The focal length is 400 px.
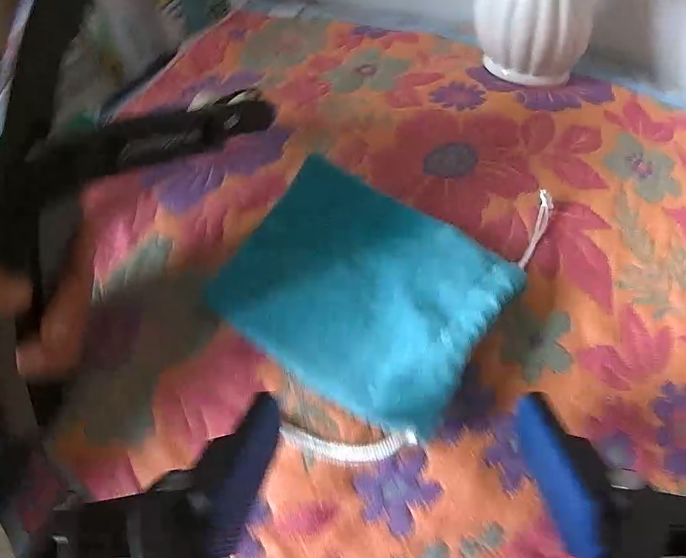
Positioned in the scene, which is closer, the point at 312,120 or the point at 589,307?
the point at 589,307

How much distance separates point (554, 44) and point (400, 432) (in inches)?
10.61

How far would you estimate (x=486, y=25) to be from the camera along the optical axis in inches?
9.60

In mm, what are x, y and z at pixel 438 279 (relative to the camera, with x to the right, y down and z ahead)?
(39, 0, 161)

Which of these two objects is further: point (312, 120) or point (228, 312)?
point (312, 120)

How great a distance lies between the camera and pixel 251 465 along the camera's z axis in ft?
0.282

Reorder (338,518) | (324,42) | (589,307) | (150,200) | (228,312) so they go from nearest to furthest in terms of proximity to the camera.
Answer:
(338,518) → (589,307) → (228,312) → (150,200) → (324,42)

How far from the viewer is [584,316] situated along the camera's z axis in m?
0.154

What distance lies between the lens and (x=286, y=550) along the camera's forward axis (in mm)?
124

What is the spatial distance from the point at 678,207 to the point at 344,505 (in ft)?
0.789

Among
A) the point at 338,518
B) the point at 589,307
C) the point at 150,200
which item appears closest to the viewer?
the point at 338,518

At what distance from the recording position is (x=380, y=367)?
150mm

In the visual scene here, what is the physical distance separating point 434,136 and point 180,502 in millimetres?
235

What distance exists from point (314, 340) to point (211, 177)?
14.9 centimetres

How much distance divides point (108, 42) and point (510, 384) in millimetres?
571

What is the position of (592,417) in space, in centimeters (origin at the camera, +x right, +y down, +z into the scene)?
(9.7, 5.5, 13.0)

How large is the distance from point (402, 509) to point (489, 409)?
51 millimetres

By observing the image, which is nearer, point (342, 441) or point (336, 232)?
point (342, 441)

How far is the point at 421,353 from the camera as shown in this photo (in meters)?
0.146

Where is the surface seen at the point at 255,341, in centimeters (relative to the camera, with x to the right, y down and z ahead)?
(-3.9, 2.7, 17.4)

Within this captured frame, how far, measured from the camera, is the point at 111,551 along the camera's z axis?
59mm

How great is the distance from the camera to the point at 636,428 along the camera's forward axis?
0.399 feet

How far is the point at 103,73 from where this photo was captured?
1.381 feet
